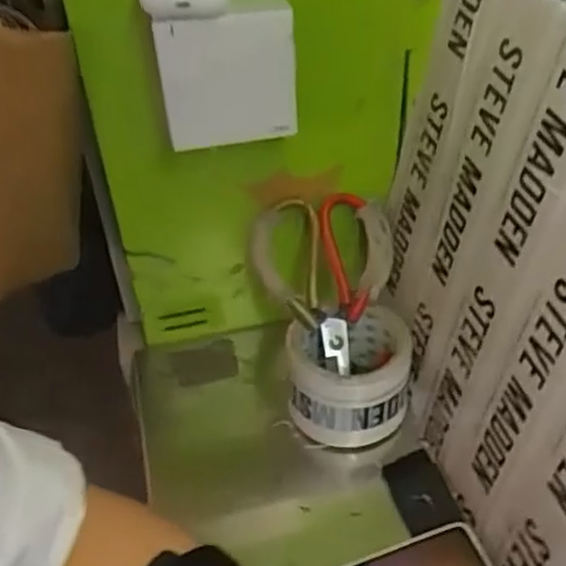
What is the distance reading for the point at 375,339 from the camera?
1.945ft

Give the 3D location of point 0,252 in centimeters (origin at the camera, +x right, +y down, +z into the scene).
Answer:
(-20.7, -2.3, 53.5)

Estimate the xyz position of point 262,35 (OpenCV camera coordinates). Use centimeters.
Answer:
(-1.3, -15.1, 43.8)

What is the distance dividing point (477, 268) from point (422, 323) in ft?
0.305

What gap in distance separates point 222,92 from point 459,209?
0.180m

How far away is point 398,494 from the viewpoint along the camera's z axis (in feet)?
1.750

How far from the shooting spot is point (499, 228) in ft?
1.456

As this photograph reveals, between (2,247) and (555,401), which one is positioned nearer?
(555,401)

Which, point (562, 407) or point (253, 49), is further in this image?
point (253, 49)

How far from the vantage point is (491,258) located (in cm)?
45.7

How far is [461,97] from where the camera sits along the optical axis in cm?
48.1

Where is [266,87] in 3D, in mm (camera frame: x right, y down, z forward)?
(-11, -126, 460)

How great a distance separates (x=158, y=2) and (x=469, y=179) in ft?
0.741

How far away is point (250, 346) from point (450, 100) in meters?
0.305

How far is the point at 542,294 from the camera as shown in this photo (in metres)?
0.407

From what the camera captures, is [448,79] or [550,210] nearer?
[550,210]

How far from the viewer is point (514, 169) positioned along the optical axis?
0.425 m

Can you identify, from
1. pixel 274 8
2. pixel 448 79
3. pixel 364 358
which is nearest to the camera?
pixel 274 8

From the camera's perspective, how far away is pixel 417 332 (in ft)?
1.839

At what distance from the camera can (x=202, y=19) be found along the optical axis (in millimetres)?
427

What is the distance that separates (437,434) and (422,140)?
0.226 meters

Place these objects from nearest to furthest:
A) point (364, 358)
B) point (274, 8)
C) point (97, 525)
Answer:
point (97, 525) < point (274, 8) < point (364, 358)

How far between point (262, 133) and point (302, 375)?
0.597 feet
